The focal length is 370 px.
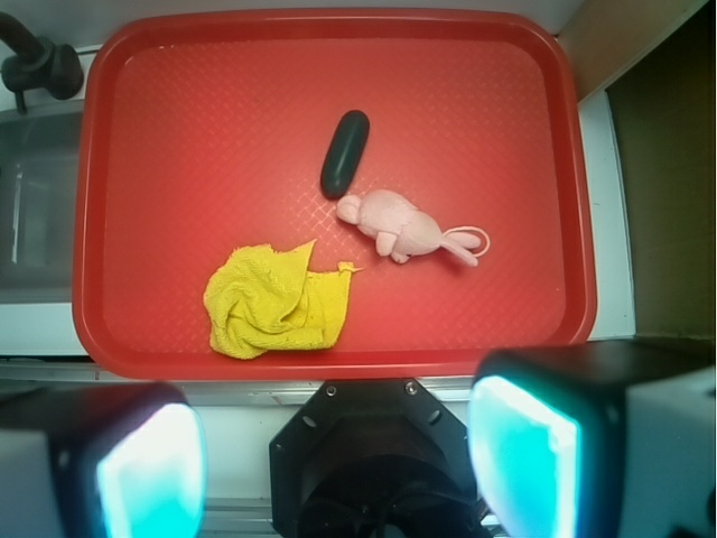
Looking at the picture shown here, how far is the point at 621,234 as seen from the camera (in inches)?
12.34

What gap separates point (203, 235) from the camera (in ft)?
0.992

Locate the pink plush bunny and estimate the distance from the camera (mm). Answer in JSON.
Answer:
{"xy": [401, 224], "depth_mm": 272}

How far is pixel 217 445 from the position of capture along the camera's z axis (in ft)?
0.959

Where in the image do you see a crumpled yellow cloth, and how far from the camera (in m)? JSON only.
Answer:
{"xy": [276, 302], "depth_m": 0.279}

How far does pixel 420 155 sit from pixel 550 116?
0.408 feet

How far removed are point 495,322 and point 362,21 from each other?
280mm

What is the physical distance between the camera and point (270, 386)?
296 millimetres

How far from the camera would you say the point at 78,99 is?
0.322 metres

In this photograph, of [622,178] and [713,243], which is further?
[622,178]

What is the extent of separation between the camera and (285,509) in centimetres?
25.4

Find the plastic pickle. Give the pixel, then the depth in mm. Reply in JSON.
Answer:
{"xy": [345, 155], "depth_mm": 295}

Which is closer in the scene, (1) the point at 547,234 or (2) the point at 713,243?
(2) the point at 713,243

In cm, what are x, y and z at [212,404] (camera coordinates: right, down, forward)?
(-10.4, 10.5, 29.5)

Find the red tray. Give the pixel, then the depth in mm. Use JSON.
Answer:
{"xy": [201, 124], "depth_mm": 310}

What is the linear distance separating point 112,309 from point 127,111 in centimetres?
17.3

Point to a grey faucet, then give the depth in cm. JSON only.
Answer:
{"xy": [34, 62], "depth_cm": 29.7}

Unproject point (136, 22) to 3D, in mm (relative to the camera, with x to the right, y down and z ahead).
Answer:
(-184, -227, 310)

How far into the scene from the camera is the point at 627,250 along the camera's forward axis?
312 millimetres

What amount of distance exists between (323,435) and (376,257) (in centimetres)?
14.2

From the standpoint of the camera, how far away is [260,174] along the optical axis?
0.307 meters
